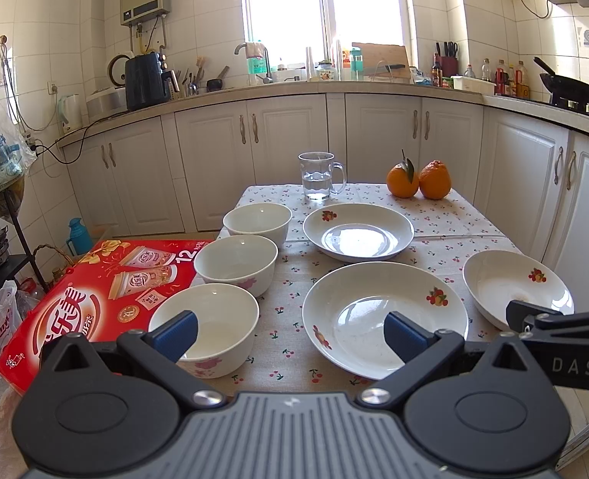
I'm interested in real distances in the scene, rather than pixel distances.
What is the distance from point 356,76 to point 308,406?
158.9 centimetres

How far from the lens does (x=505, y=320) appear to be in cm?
27.6

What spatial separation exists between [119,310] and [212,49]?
1739 mm

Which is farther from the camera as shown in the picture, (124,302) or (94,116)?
(94,116)

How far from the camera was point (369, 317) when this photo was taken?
318 millimetres

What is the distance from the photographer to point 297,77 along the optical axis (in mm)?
1521

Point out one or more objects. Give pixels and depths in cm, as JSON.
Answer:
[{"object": "red carton", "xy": [84, 295], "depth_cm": 41.5}]

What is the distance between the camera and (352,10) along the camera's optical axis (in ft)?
4.63

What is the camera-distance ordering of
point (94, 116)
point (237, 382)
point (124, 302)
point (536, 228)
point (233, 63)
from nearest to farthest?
point (237, 382)
point (124, 302)
point (536, 228)
point (94, 116)
point (233, 63)

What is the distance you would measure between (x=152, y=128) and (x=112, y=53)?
949 mm

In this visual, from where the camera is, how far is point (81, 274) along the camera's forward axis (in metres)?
0.47

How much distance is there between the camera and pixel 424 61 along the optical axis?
1.45 meters

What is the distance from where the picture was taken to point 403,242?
0.43 m

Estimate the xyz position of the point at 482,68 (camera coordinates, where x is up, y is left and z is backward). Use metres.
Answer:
(1.019, -1.115, -1.199)

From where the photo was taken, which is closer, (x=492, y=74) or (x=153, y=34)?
(x=492, y=74)

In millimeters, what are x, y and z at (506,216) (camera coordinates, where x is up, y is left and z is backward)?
(115, -1019, -1099)

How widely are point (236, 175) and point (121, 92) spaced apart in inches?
36.40

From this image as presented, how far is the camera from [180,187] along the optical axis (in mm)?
1446
